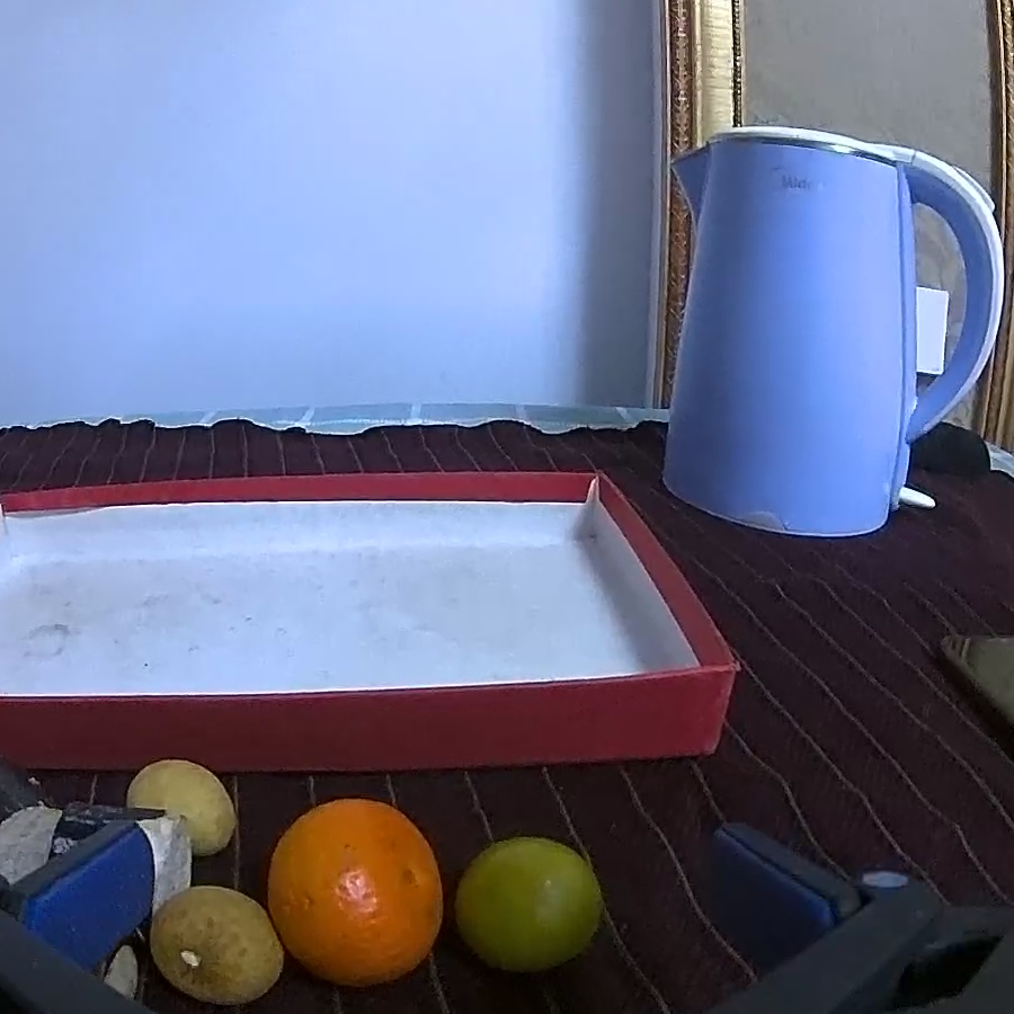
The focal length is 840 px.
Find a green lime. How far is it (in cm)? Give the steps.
Position in the image: (530, 901)
Endpoints: (453, 905), (604, 905)
Size in the image = 604 − 453 = 151 px
Real size ≈ 3.5 cm
Depth = focal length × real size ÷ size in the image = 840 × 3.5 ÷ 151 = 19.5 cm
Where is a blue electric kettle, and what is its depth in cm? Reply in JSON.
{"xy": [809, 330], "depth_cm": 41.4}
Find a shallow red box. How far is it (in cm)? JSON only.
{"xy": [256, 725], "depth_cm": 24.4}
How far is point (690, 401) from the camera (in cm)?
48.3
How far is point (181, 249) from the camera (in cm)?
90.6
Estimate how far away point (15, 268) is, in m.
0.935
